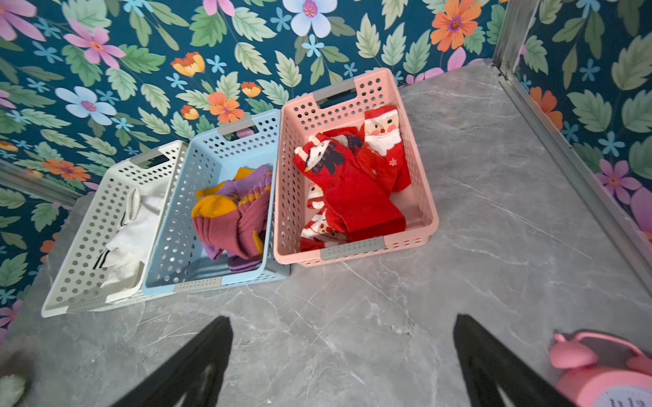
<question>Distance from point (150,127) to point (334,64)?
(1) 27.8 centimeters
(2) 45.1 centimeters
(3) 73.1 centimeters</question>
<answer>2</answer>
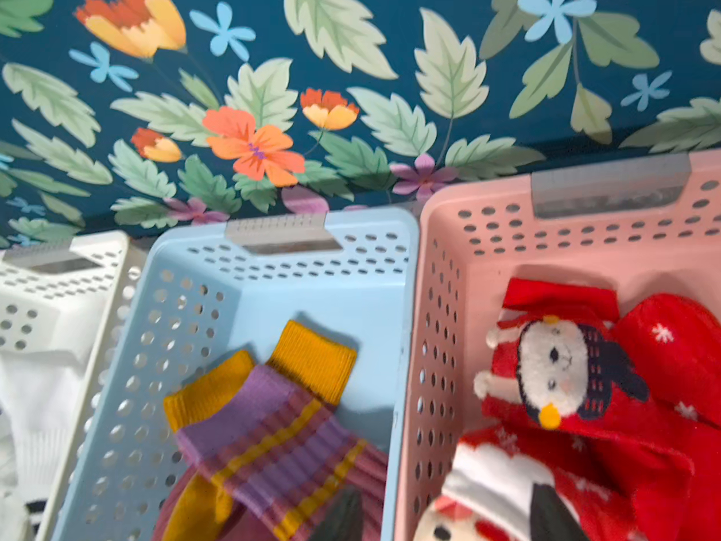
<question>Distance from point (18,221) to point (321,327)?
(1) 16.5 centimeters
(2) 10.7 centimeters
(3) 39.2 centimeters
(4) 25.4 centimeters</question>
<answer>3</answer>
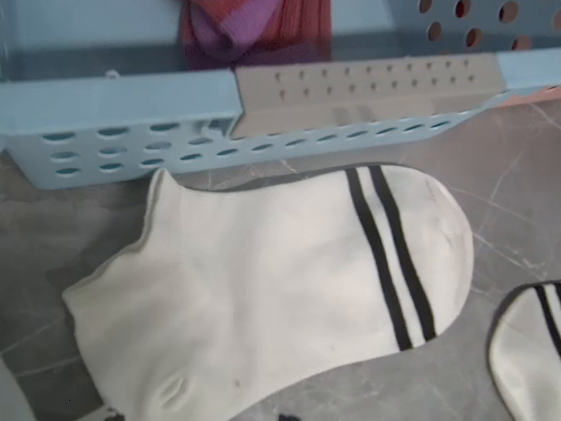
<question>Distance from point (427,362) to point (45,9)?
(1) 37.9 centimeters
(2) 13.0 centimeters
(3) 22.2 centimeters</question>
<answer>3</answer>
